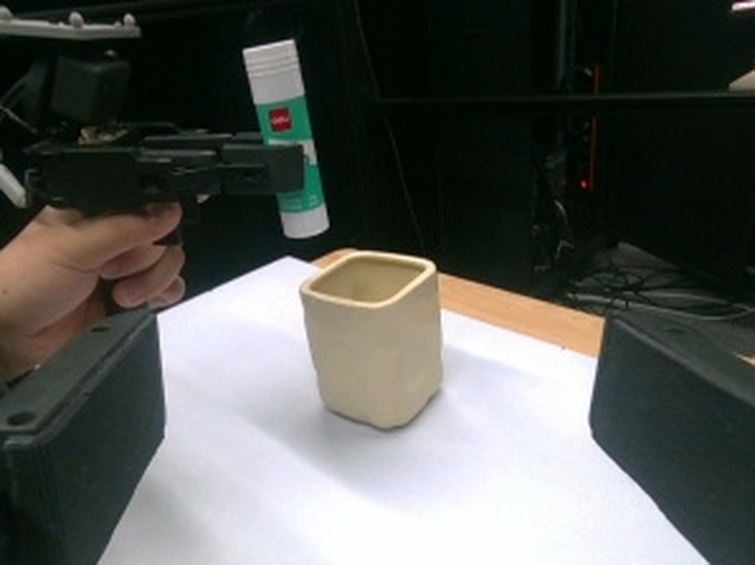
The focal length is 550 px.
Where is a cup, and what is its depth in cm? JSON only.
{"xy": [371, 274], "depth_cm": 43.7}
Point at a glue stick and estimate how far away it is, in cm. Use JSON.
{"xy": [274, 69], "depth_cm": 26.5}
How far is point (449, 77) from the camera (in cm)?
158.4
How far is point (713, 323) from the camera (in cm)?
161.0
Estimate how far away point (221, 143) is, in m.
0.307
